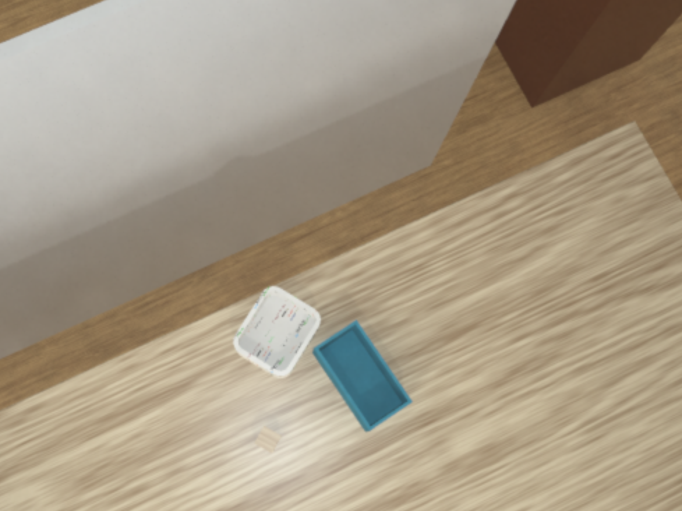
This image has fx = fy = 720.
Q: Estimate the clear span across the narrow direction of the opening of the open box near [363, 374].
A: Roughly 2.4 inches
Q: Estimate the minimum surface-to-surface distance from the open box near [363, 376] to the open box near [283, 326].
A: Roughly 0.4 inches
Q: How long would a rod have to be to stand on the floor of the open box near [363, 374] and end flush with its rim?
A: Roughly 1.9 inches
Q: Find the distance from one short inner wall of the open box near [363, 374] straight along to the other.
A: Roughly 4.9 inches
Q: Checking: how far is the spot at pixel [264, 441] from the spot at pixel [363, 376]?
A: Roughly 6.6 inches
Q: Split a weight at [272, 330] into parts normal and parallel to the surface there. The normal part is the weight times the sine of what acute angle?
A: Roughly 90°
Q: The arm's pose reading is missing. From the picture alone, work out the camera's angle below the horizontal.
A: Roughly 74°
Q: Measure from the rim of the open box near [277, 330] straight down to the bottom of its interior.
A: Roughly 1.2 inches
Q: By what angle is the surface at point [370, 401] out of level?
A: Roughly 0°
